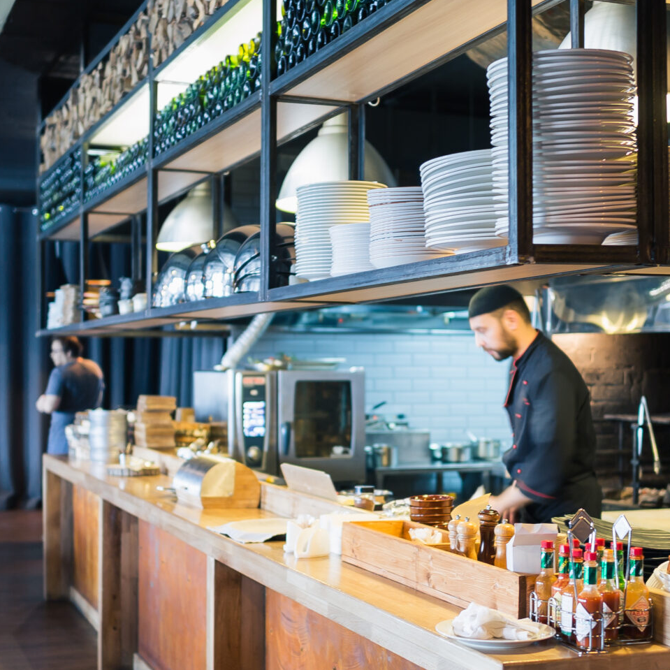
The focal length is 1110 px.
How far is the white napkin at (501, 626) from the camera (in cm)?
232.2
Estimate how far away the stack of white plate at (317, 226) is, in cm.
340.0
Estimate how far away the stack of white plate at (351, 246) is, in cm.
319.5
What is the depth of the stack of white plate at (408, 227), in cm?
286.9
